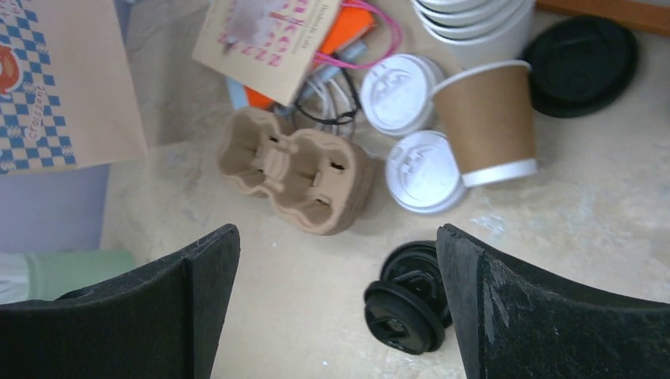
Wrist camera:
> Is the white lid at column 427, row 187 in the direction the gripper goes when it moves left in the camera image?
no
> Between the black lid at column 580, row 55 and the white lid at column 427, row 187, which has the smaller pixel column number, counting from the image's left edge: the black lid at column 580, row 55 or the white lid at column 427, row 187?
the white lid
> If the black lid at column 580, row 55 started tipping sideways toward the brown cup carrier at column 306, row 169, which side of the black lid at column 580, row 55, left or right as the camera sees it, would need a brace?
left
